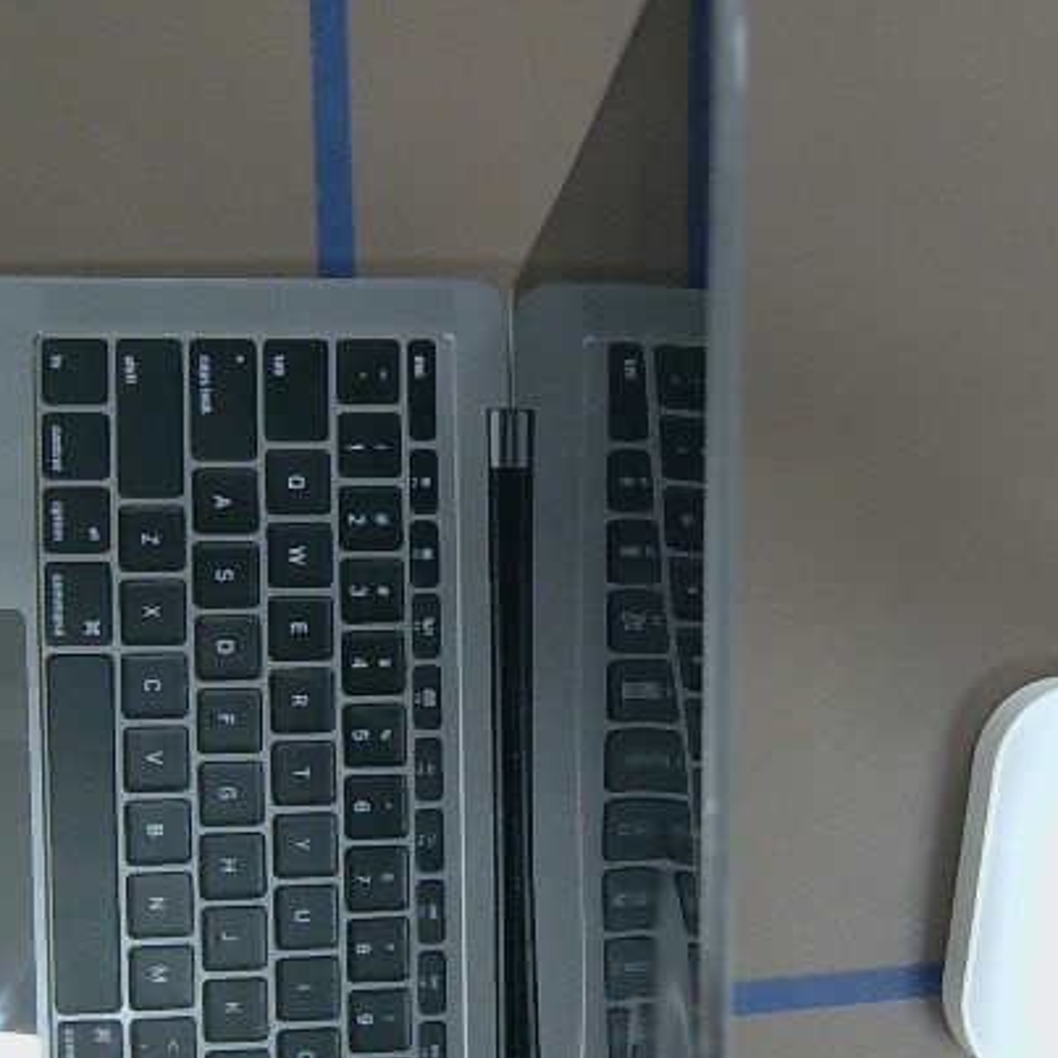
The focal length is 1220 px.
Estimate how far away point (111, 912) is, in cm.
32.3
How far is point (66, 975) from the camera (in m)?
0.323
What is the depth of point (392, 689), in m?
0.329
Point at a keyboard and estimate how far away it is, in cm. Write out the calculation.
Pixel: (245, 502)
Edges: (48, 776), (455, 769)
Size in pixels = sqrt((455 - 48)**2 + (776 - 769)**2) = 407 px
Physical size ~ 10.7 cm
Distance from the camera = focal length * physical size / size in pixels = 1220 * 10.7 / 407 = 32.1 cm
